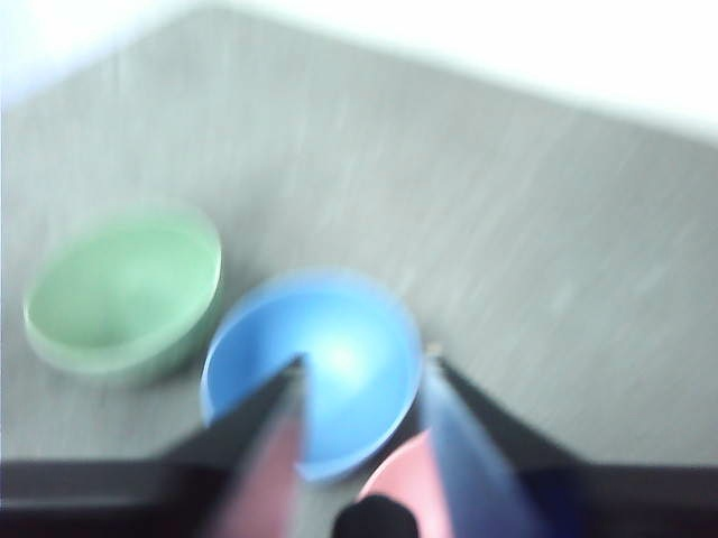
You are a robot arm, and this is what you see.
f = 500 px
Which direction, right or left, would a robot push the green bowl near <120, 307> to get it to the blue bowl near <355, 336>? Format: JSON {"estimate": "right"}
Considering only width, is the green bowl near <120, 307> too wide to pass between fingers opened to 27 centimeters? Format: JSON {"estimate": false}
